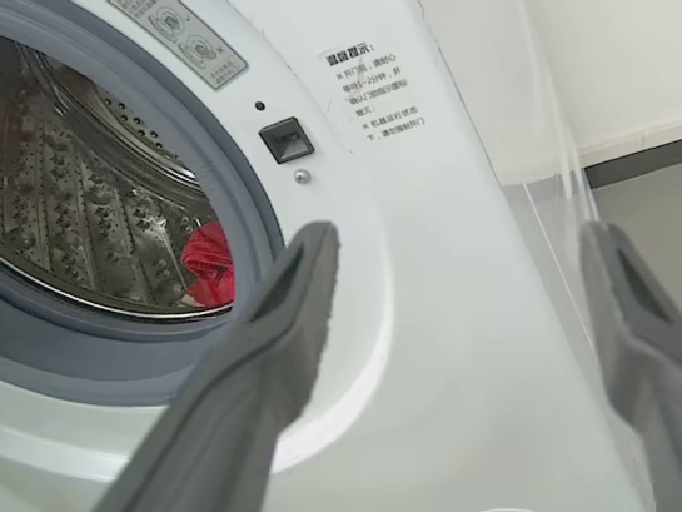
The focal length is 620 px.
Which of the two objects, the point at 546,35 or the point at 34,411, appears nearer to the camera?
the point at 34,411

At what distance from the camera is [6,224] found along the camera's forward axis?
2.098ft

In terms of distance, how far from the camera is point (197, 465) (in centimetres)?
7.4

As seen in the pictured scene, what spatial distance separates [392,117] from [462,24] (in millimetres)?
79

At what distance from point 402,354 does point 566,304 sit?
0.107 m

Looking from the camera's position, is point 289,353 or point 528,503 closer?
point 289,353

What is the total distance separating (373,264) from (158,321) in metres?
0.296

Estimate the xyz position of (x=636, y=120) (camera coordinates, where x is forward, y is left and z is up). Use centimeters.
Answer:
(85.8, -44.2, 20.3)

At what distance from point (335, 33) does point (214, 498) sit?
0.745ft

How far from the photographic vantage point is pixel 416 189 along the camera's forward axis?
30.7 cm

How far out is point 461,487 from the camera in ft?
1.576

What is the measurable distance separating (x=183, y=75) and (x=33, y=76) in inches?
20.94

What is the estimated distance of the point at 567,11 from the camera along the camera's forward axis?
0.782 meters

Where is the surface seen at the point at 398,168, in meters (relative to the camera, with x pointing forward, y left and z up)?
(0.301, -0.028, 0.043)

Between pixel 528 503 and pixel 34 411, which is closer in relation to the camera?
pixel 528 503

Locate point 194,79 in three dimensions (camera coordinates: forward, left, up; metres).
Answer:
(0.321, 0.073, 0.090)

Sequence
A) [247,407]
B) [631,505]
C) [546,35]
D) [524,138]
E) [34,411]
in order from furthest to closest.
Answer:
[546,35] > [34,411] > [631,505] > [524,138] > [247,407]

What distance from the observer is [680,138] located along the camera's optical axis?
843mm

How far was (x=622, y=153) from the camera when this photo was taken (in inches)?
34.97

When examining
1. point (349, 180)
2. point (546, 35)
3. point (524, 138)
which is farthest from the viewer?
point (546, 35)

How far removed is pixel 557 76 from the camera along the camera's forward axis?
846mm

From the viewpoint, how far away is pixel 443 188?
0.303m

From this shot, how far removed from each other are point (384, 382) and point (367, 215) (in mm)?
129
